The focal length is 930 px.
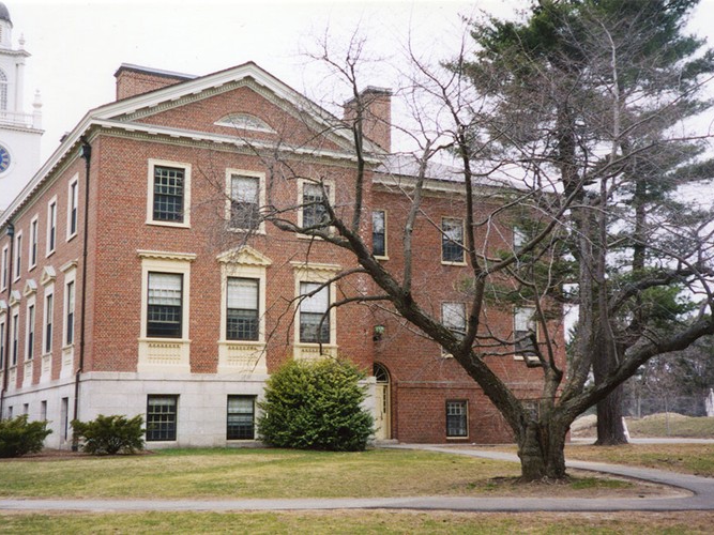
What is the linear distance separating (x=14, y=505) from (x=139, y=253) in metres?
14.0

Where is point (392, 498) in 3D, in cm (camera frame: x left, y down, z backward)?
(-59, 384, -1543)

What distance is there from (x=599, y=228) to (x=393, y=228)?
17227 mm

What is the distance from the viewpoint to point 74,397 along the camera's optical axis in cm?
2817

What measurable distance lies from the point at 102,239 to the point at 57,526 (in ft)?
53.0

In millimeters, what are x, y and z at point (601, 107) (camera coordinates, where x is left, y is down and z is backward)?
(-4580, -3005, -17516)

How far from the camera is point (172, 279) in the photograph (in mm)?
28517

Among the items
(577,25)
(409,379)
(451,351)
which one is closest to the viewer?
(451,351)

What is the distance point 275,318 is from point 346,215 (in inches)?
164

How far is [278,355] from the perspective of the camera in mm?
29695

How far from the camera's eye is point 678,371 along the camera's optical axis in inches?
2374

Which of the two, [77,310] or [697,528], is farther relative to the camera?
[77,310]

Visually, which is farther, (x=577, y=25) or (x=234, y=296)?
(x=234, y=296)

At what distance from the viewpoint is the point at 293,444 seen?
27.2m

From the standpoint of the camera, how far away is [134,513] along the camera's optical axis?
1360 centimetres

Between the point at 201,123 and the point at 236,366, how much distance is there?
25.5ft

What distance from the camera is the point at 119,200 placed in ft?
91.5

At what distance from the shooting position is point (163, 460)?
22634 millimetres

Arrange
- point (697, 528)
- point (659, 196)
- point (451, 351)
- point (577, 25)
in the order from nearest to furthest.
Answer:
point (697, 528) → point (451, 351) → point (659, 196) → point (577, 25)

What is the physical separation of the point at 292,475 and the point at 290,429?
27.4ft

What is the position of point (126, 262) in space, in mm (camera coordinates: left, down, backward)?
(6934, -145, -27735)

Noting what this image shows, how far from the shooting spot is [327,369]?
27705 millimetres

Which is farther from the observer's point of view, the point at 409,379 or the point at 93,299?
the point at 409,379
